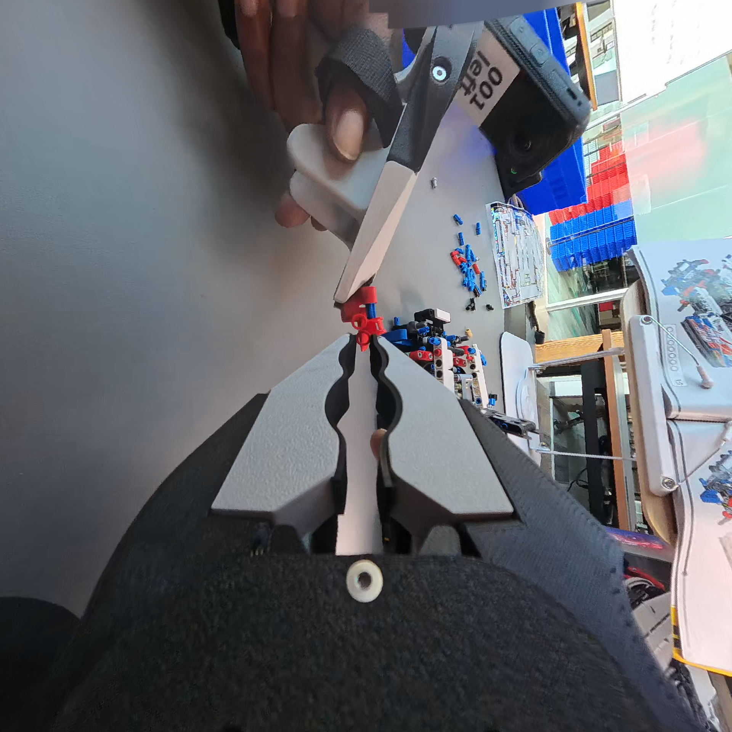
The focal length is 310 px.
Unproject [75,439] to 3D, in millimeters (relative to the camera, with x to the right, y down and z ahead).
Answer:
(-106, 27, 112)

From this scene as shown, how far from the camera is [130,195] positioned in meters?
0.13

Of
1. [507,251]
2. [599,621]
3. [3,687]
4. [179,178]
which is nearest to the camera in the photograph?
[599,621]

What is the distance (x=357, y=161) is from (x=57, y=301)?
5.22 inches

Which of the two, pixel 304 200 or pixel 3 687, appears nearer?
pixel 3 687

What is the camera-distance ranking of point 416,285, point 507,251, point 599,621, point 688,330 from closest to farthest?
point 599,621
point 416,285
point 688,330
point 507,251

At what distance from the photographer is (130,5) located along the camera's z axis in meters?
0.14

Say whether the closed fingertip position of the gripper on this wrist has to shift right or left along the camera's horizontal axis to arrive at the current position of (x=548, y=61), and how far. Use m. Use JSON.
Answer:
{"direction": "right", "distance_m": 0.098}

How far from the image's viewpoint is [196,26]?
0.529 feet

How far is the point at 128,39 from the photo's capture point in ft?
0.45

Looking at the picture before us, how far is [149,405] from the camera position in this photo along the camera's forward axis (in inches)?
5.12

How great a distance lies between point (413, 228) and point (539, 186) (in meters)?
0.49

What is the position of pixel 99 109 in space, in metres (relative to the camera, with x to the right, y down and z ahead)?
(-0.110, -0.106, 0.127)

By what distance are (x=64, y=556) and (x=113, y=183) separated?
14.4 cm

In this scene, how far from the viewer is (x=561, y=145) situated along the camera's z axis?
179 mm

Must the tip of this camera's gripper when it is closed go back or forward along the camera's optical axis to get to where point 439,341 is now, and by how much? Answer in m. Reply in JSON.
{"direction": "forward", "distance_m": 0.075}

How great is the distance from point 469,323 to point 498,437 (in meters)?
0.32

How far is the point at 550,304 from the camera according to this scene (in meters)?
3.79

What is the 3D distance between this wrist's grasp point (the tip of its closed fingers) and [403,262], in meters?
0.16

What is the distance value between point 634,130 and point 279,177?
5.70 m

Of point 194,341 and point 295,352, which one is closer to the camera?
point 194,341

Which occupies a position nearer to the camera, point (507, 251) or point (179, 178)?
point (179, 178)

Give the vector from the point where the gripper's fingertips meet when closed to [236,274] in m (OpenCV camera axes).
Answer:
(-0.069, -0.034, 0.011)

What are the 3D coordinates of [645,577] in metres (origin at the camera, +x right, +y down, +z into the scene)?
(0.365, 0.276, 0.401)

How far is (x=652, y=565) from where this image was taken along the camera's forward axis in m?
0.41

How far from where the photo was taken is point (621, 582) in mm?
53

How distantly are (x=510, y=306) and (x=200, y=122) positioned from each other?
463mm
